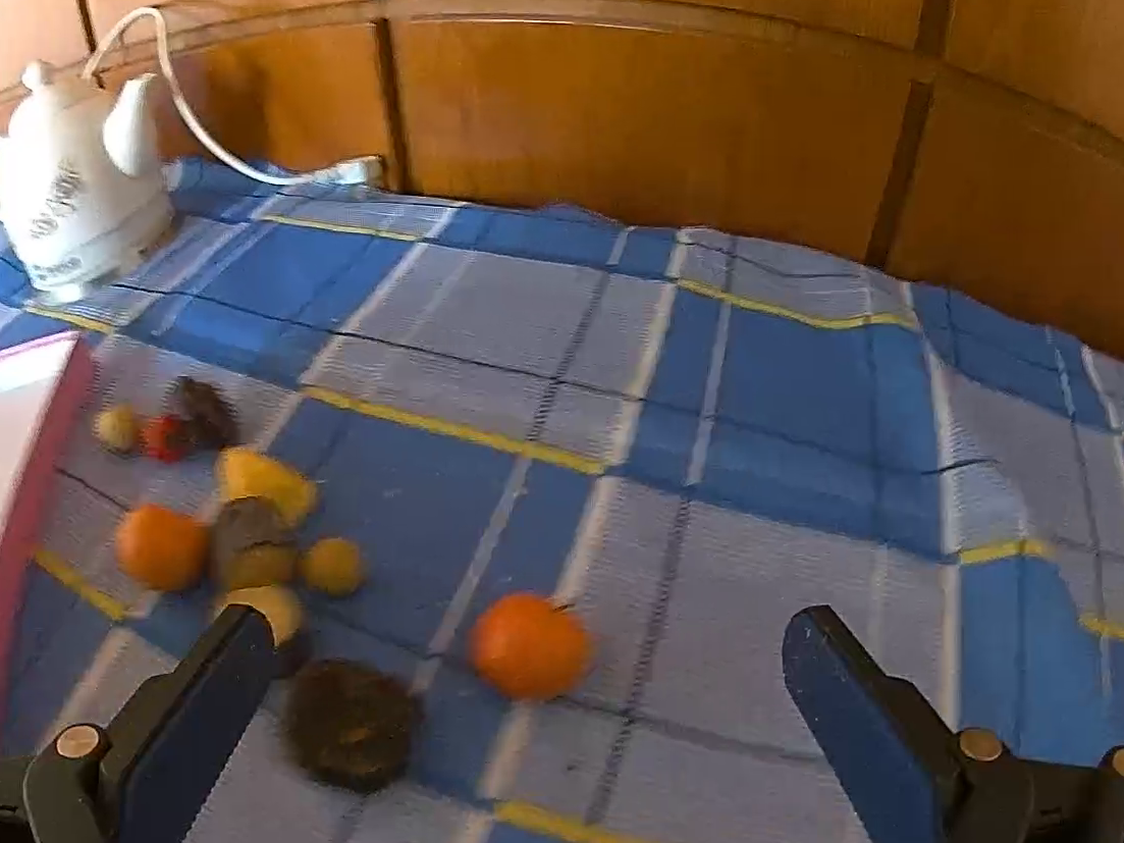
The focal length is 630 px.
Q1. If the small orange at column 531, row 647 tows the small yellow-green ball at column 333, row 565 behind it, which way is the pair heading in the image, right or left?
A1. right

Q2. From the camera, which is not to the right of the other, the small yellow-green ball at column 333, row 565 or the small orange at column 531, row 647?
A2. the small yellow-green ball

